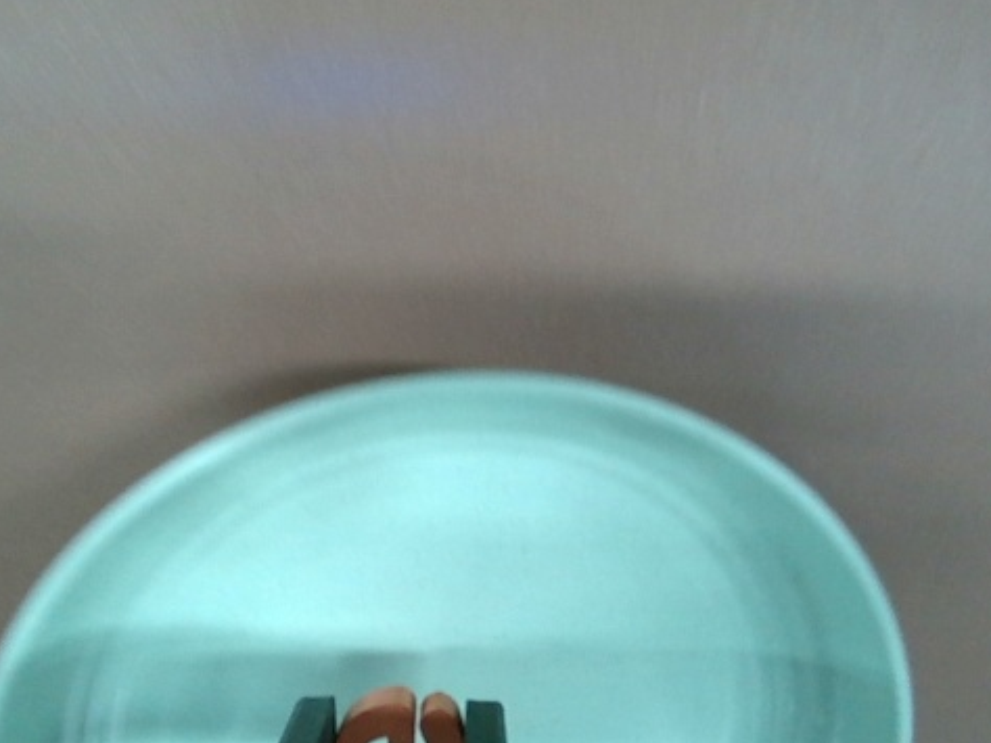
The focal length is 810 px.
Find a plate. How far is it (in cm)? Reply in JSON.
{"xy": [561, 547], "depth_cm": 17.8}
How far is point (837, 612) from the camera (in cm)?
17.4
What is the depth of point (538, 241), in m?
0.163
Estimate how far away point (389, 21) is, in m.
0.148
